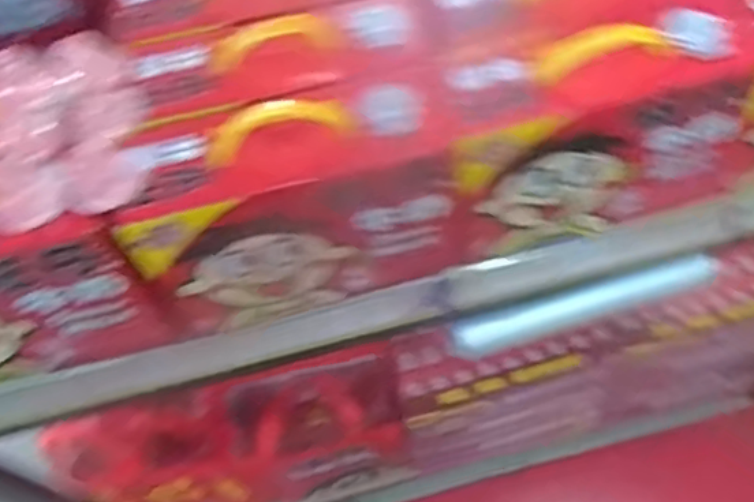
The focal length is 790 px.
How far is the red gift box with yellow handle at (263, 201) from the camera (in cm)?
70.1
